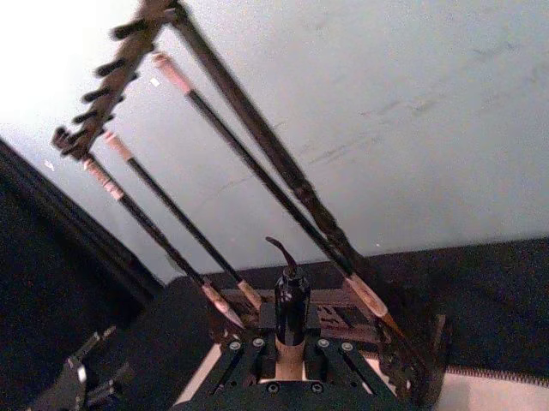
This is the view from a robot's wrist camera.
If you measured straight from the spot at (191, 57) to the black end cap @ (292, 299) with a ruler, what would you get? 36.0 cm.
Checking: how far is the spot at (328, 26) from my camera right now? 29.7 cm.
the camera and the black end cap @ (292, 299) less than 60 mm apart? No.
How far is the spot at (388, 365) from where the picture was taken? 24.5 cm.
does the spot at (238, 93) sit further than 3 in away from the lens Yes.
